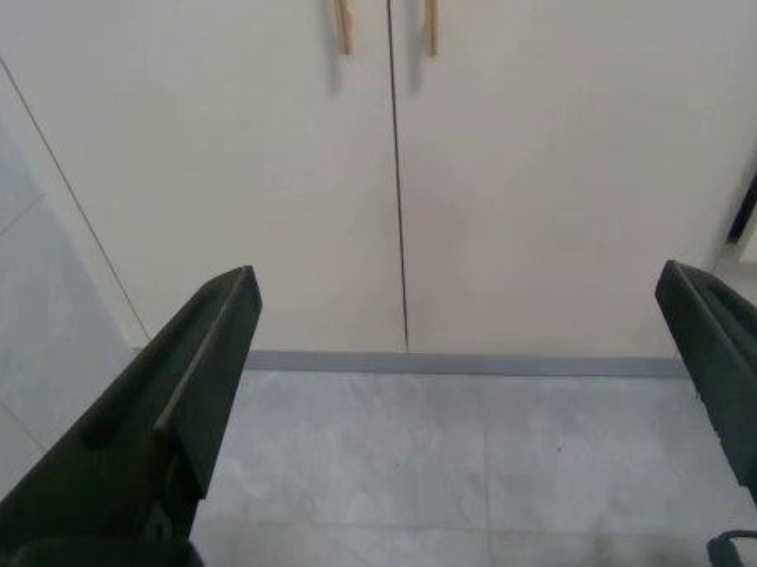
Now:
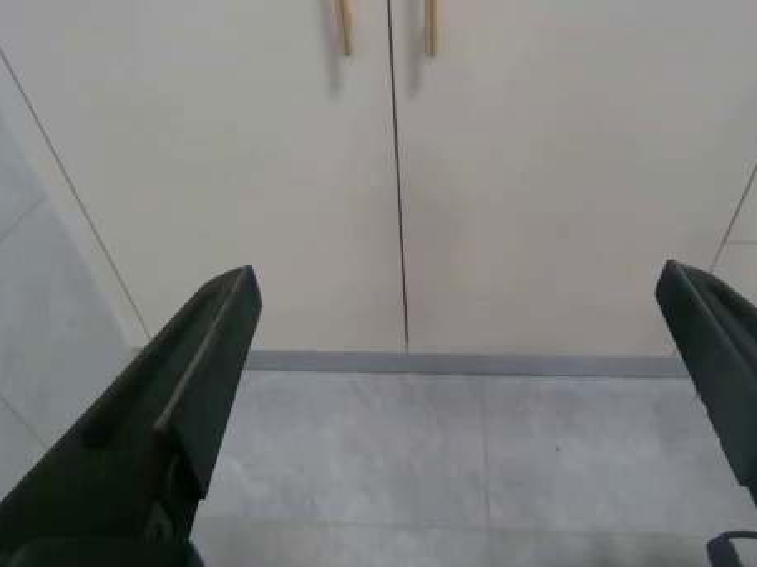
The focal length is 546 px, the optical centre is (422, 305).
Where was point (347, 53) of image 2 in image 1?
[347, 52]
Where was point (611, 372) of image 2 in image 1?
[612, 372]
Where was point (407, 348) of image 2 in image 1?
[407, 349]
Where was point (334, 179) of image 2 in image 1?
[333, 179]
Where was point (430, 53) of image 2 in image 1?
[431, 52]
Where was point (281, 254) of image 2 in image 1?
[280, 254]
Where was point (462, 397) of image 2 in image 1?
[462, 396]
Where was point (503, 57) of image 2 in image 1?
[504, 55]
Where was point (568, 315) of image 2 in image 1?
[569, 315]
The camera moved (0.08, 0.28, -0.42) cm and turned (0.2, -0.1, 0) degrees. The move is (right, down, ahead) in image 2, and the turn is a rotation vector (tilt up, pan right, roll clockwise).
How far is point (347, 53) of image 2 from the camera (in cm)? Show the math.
In image 1: (347, 52)
Lens distortion: small
With the camera's turn undone = (347, 52) rotated by (-0.2, 0.1, 0) degrees = (348, 54)
Disparity in x = 348 - 347 = 1 px, too small to triangulate
Estimated depth ≈ 53.3 cm
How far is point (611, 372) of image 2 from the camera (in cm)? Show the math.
In image 1: (612, 372)
Lens distortion: small
With the camera's turn undone = (612, 372) rotated by (-0.2, 0.1, 0) degrees = (613, 374)
Disparity in x = 613 - 611 = 2 px, too small to triangulate
Estimated depth ≈ 95.5 cm
